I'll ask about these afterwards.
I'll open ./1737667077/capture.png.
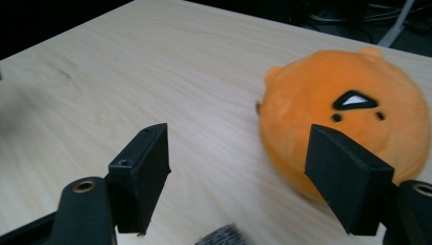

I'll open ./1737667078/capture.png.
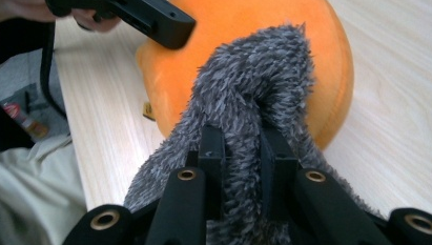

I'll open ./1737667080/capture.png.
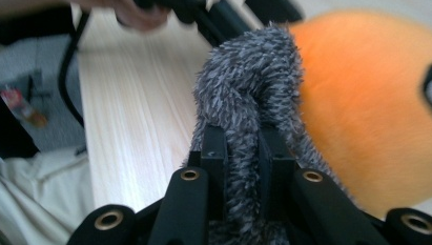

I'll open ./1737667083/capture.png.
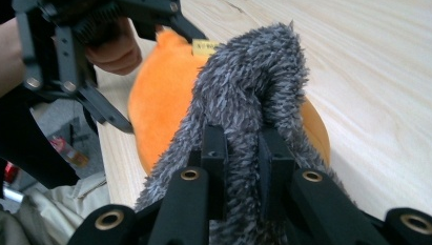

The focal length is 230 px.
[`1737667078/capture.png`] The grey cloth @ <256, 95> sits 9.4 cm from the camera.
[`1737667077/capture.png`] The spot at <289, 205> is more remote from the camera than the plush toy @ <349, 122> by 5.8 cm.
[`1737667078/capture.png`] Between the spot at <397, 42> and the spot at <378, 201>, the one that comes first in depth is the spot at <378, 201>.
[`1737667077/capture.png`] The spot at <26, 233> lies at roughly 5.7 cm from the camera.
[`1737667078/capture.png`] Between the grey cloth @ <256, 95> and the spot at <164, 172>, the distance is 4.9 cm.
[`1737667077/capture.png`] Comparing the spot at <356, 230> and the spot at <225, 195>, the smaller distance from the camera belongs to the spot at <356, 230>.
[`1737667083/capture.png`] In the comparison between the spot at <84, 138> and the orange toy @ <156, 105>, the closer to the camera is the orange toy @ <156, 105>.
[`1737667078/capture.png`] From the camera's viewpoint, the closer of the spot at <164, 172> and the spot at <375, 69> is the spot at <164, 172>.
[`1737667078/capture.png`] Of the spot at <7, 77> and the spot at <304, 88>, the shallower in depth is the spot at <304, 88>.
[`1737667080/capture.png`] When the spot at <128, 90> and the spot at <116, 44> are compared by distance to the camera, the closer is the spot at <128, 90>.
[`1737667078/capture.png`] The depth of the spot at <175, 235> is 4.6 cm.
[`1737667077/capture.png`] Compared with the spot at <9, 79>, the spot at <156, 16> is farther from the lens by 11.4 cm.
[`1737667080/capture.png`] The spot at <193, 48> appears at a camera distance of 26.0 cm.
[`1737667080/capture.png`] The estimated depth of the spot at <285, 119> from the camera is 8.6 cm.
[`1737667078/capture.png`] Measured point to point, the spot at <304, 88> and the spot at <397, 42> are 18.5 cm apart.
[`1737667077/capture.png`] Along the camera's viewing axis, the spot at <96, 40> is 47.8 cm out.
